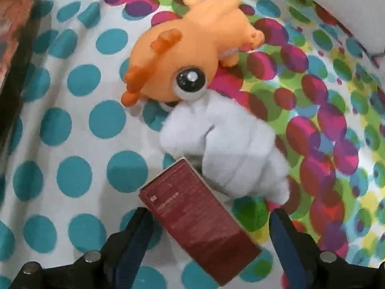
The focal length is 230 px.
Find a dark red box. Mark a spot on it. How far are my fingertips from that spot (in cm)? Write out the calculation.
Where the fingertips would meet: at (209, 208), depth ≈ 13.1 cm
Dark red box: at (198, 220), depth ≈ 10.2 cm
Forward = object depth − fingertip depth = 10.2 − 13.1 = -2.9 cm
Right of the fingertips ≈ -0.5 cm
Down from the fingertips ≈ -0.2 cm
Straight-line distance = √(forward² + right² + down²) = √((-2.9)² + (-0.5)² + (-0.2)²) = 2.9 cm
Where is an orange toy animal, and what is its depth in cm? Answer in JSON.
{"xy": [184, 56], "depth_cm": 9.6}
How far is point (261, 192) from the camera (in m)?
0.108
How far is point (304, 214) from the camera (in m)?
0.144
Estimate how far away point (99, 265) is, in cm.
6.8
